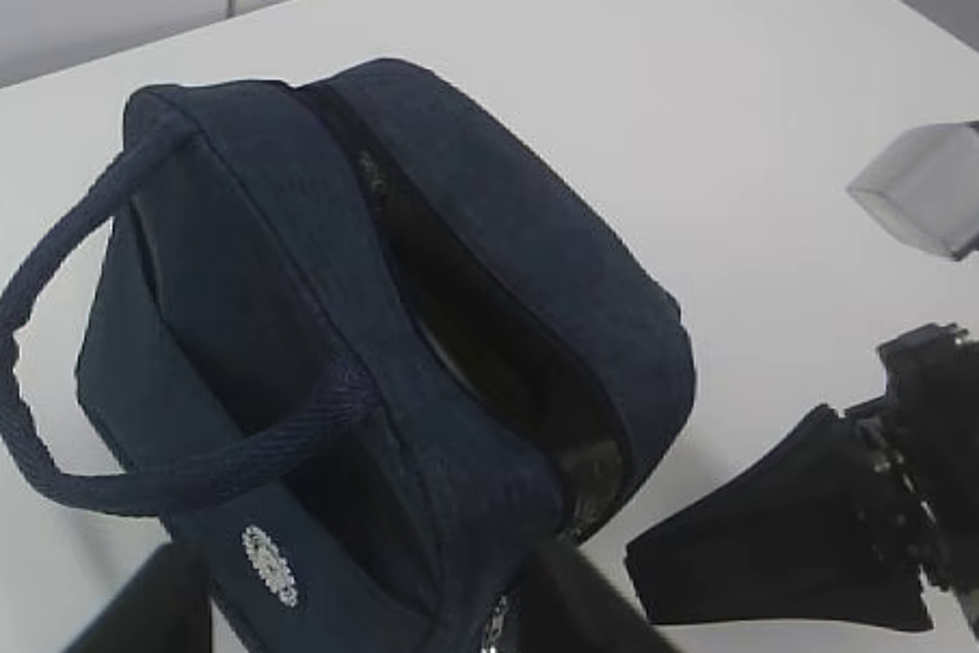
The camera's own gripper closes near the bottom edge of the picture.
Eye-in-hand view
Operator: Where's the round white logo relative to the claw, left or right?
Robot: Left.
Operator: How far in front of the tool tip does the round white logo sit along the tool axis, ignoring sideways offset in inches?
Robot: Something like 7.8 inches.
